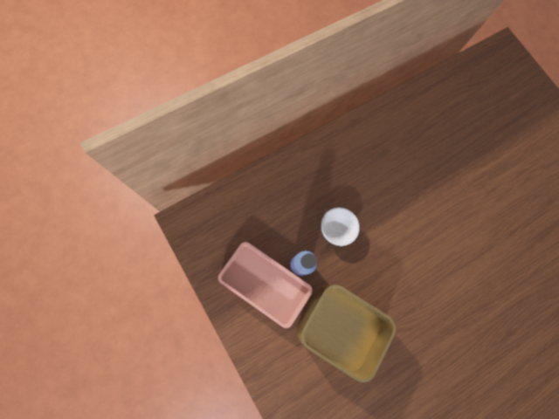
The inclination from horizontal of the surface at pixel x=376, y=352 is 90 deg.
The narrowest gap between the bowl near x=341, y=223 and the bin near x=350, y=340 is 9.1 cm.
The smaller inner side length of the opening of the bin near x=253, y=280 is 9.5 cm.
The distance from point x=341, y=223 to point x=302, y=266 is 19.2 cm.
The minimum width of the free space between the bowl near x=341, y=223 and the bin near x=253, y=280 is 10.8 cm.
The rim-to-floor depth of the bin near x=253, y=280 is 3.1 cm.
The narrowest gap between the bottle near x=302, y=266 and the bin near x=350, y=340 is 4.6 cm.
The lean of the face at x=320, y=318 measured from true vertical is 90 deg.
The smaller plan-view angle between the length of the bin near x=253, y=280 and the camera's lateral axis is 34 deg.
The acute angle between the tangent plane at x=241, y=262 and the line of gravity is 90 deg.
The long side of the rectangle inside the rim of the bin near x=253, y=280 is 18.0 cm.
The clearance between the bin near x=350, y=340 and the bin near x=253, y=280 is 1.5 cm.
